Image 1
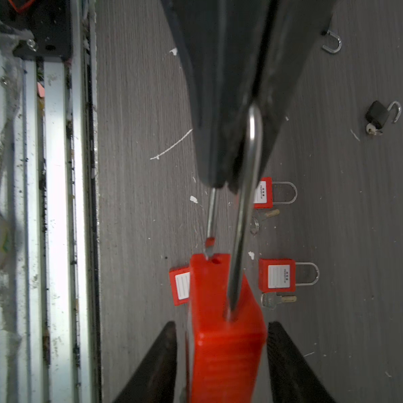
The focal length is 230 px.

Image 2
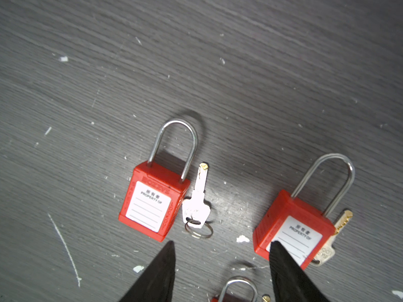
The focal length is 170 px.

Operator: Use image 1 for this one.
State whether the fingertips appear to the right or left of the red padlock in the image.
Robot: Left.
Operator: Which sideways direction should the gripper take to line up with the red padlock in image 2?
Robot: Right.
